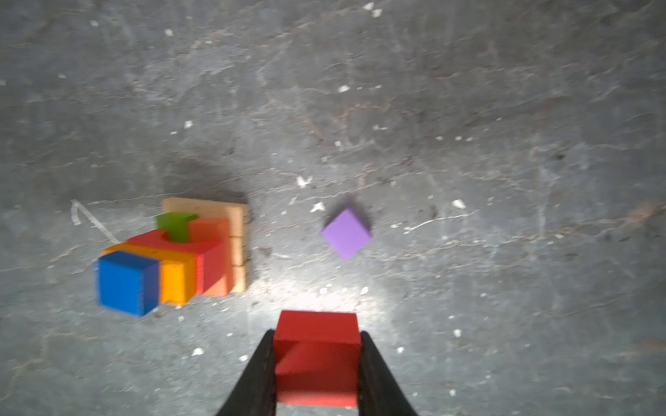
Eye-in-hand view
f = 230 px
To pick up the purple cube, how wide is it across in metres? roughly 0.03 meters
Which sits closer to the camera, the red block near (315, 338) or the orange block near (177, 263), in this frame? the red block
